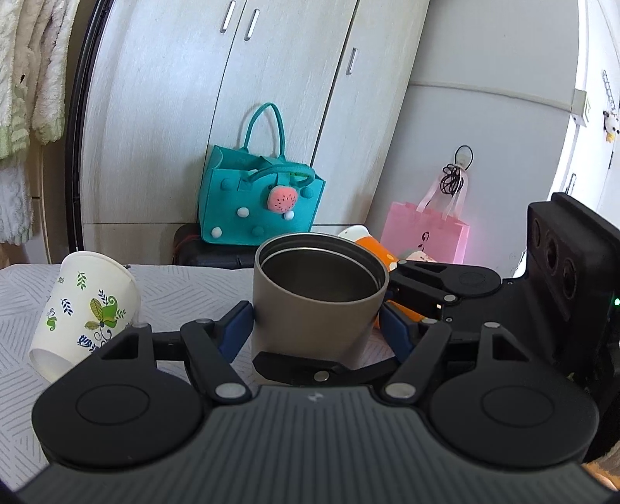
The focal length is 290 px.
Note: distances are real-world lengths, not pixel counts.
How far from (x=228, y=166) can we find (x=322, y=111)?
0.380 m

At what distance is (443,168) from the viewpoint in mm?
852

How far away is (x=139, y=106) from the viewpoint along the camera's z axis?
567 mm

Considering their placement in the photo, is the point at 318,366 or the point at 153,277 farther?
the point at 153,277

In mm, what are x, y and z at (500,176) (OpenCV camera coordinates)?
(563, -185, 724)

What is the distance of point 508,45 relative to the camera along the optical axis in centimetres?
62.2

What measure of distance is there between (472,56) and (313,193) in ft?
2.544

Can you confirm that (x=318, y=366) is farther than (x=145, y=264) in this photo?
No

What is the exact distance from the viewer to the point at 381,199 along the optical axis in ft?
3.811

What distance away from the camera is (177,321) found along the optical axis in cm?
21.5

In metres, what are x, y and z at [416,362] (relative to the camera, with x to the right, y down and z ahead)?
(0.028, 0.034, 0.070)

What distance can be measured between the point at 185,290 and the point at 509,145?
0.895 m

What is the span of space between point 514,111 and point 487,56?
0.243 meters

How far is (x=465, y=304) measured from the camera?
0.487ft

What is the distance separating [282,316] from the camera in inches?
5.14

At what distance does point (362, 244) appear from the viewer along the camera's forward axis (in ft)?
0.975

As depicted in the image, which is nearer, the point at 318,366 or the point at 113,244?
the point at 318,366

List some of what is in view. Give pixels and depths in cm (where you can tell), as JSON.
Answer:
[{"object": "pink gift bag", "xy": [426, 236], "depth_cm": 88.7}, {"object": "orange cup", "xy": [371, 248]}, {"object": "grey patterned tablecloth", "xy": [186, 287], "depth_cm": 25.9}, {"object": "teal felt bag", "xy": [259, 205], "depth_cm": 66.9}, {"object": "wardrobe", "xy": [240, 116], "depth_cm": 73.0}, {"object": "taupe cup", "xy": [318, 298]}]
